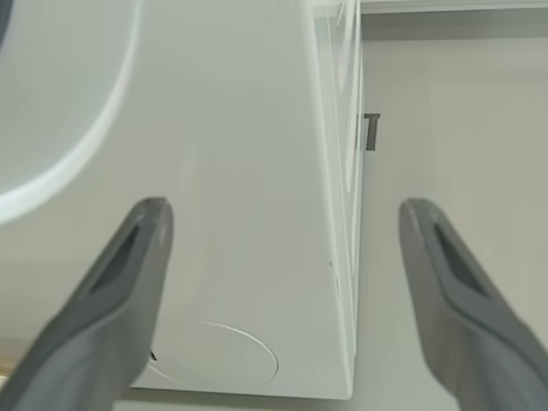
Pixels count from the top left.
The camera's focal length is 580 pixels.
> Based on this photo, what's the distance between the surface at x=105, y=289 and the surface at x=528, y=275? I need it in meters. Format: JSON
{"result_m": 0.562}
> Based on this photo, what's the distance between the surface at x=330, y=225 and the washing machine at pixel x=217, y=92? I need it in meters. Format: JSON
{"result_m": 0.107}
> Based on this photo, what's the distance between the surface at x=255, y=357 and the surface at x=72, y=102? I need it in meters. Format: JSON
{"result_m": 0.234}
